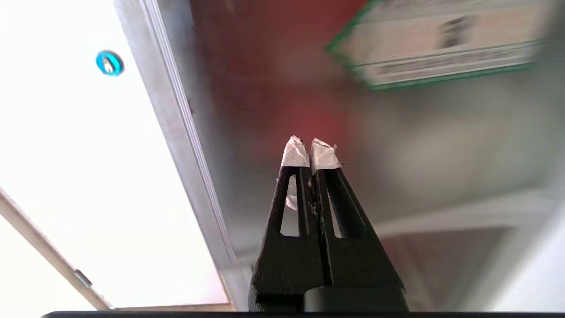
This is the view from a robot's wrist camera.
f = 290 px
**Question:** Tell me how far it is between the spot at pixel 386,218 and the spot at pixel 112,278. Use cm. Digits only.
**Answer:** 105.0

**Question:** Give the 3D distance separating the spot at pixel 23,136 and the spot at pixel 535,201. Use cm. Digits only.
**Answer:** 113.6

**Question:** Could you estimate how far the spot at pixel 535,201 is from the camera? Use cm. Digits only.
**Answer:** 52.3

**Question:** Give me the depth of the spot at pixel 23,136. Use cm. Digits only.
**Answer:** 69.3

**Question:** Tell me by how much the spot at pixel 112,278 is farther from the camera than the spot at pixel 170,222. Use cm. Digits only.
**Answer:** 19.3

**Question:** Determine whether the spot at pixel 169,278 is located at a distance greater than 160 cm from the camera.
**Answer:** no

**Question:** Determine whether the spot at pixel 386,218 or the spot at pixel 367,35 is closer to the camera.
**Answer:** spot at pixel 367,35

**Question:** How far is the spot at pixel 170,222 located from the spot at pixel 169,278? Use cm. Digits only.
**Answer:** 32.5

